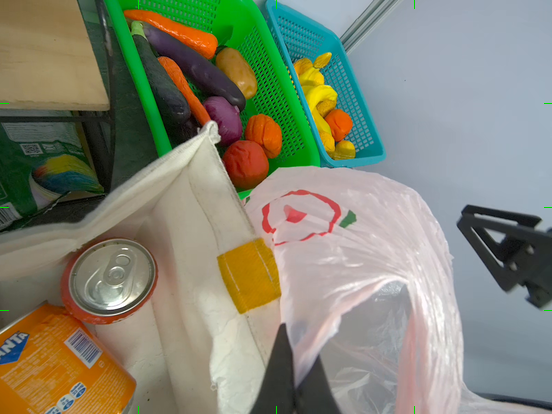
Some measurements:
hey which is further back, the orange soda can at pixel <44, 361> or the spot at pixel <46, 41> The orange soda can at pixel <44, 361>.
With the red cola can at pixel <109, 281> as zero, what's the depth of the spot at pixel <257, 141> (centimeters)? 20.9 cm.
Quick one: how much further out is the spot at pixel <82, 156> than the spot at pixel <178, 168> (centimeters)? 11.4 cm.
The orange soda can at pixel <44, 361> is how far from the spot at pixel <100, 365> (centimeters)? 3.9 cm.
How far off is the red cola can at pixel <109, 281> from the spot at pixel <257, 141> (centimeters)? 28.1 cm.
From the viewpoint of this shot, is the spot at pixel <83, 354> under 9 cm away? No.
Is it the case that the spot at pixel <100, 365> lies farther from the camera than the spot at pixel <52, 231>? Yes.
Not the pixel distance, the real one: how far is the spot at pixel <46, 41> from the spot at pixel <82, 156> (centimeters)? 12.4 cm.
